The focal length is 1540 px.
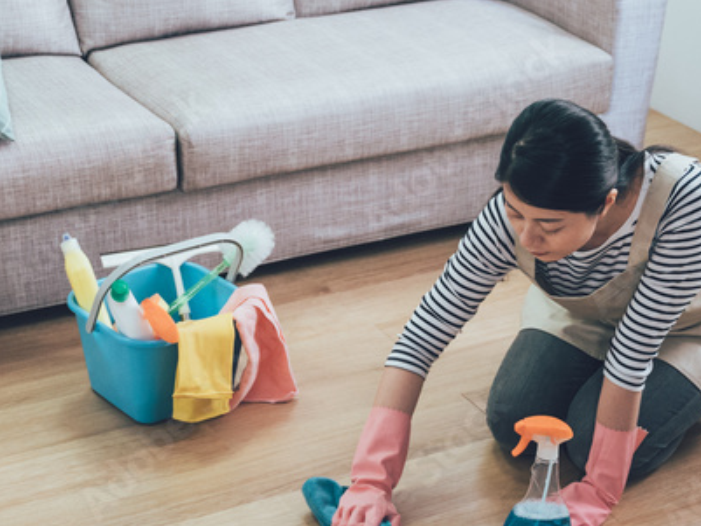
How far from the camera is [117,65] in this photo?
331cm

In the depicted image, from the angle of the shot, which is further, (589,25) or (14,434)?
(589,25)

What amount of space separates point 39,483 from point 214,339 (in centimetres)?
39

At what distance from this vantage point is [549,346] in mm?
2749

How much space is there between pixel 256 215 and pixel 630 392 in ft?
3.43

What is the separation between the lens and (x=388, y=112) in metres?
3.26

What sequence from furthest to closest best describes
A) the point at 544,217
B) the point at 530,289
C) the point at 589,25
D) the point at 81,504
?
the point at 589,25
the point at 530,289
the point at 81,504
the point at 544,217

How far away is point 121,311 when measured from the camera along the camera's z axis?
106 inches

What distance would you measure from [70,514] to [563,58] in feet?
5.26

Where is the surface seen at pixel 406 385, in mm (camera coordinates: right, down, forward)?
(88, 193, 2452)

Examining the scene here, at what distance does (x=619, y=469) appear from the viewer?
2.54 metres

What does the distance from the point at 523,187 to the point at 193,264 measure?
0.98 m

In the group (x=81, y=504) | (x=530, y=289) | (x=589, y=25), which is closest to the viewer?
(x=81, y=504)

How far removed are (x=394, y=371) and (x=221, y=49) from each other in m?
1.19

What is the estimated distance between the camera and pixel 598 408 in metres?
2.55

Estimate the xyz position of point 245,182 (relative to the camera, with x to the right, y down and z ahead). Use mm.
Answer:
(-220, -168, 3203)

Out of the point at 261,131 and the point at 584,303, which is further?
the point at 261,131

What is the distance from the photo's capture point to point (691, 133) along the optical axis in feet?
13.9

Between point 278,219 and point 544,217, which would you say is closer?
point 544,217

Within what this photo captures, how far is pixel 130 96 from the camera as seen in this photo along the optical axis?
316cm

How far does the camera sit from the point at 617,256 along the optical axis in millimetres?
2474

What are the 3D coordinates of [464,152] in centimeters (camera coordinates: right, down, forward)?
(25, -25, 346)

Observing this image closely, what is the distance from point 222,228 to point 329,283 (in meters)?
0.29
